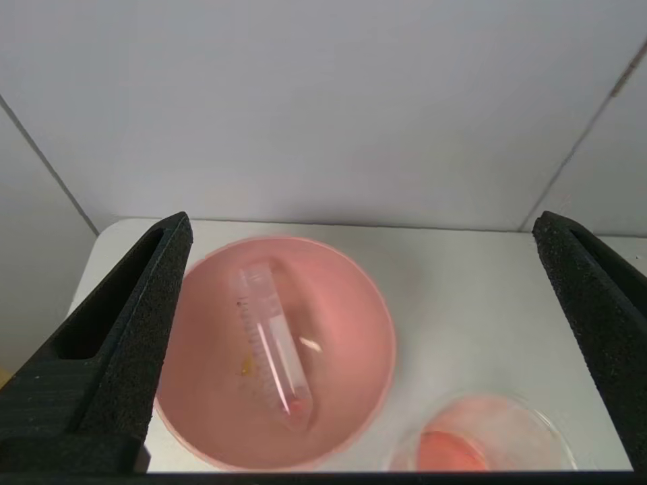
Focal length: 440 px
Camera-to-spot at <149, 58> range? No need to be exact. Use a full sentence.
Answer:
The spot at <149, 58> appears at a camera distance of 26 cm.
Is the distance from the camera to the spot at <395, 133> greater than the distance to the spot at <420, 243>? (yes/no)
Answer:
No
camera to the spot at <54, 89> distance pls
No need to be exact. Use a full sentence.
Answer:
Judging by eye, the spot at <54, 89> is 28 cm from the camera.
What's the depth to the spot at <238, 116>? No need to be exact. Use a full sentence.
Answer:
In camera coordinates, the spot at <238, 116> has a depth of 30 cm.
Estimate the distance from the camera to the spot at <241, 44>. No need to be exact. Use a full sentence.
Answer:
The spot at <241, 44> lies at roughly 25 cm from the camera.
